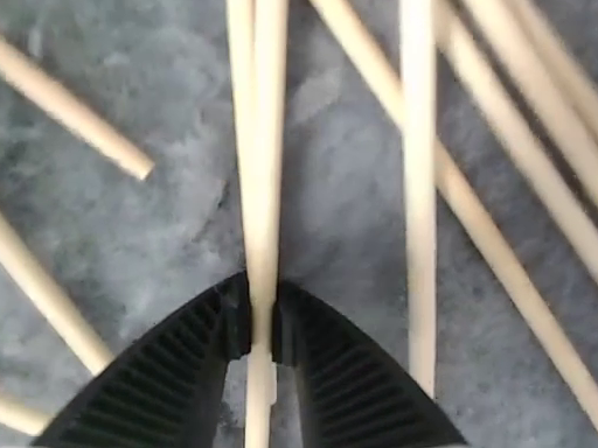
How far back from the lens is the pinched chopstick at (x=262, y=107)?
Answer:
3.9 inches.
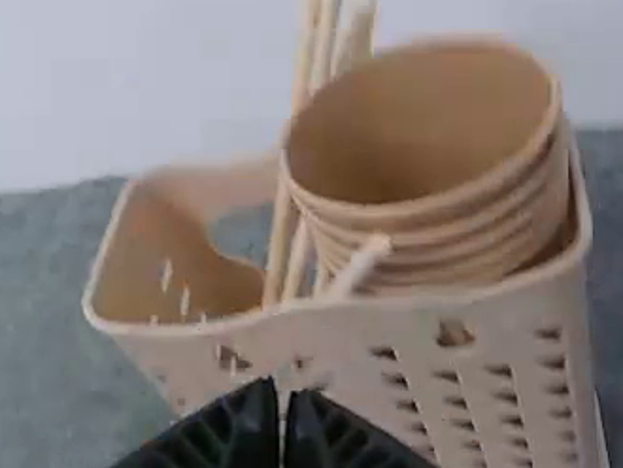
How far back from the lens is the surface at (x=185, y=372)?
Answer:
10.4 inches.
